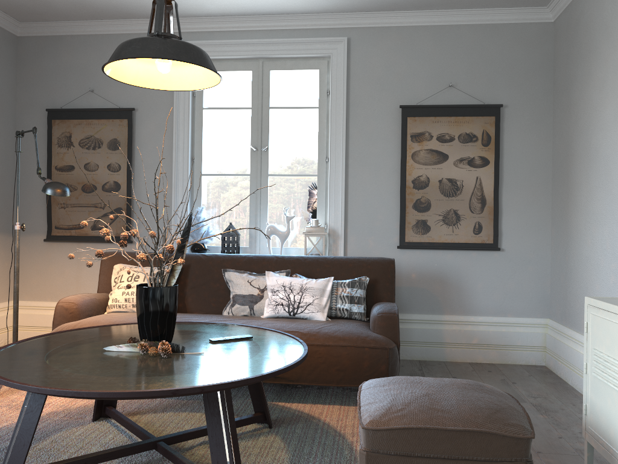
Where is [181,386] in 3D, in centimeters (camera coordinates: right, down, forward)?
(-42, 52, 175)

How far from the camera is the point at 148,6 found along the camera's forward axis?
4193mm

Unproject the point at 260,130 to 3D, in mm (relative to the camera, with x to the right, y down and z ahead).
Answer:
(-403, -815, 4439)

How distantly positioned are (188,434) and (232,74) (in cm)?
304

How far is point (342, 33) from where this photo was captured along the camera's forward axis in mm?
4335

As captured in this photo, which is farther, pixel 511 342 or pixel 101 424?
pixel 511 342

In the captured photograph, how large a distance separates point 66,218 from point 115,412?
2.44 meters

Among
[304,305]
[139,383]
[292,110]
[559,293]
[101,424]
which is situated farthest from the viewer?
[292,110]

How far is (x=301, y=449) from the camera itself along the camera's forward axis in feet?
7.94

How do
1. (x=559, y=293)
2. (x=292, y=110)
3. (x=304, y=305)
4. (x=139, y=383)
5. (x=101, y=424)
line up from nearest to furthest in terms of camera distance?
(x=139, y=383) → (x=101, y=424) → (x=304, y=305) → (x=559, y=293) → (x=292, y=110)

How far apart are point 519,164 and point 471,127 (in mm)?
473

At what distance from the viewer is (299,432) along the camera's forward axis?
2.63 m

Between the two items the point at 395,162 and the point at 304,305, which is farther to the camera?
the point at 395,162

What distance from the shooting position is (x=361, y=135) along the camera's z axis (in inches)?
170

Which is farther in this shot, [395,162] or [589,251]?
[395,162]

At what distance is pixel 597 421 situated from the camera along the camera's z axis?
203 centimetres

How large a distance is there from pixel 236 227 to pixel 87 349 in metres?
2.30

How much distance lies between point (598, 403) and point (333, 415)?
133 cm

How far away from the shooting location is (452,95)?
423 centimetres

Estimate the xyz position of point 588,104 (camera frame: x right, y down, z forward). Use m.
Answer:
(1.81, -0.80, 3.46)

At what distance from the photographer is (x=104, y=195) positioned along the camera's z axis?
178 inches

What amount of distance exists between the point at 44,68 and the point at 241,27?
177cm

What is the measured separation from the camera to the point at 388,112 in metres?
4.29
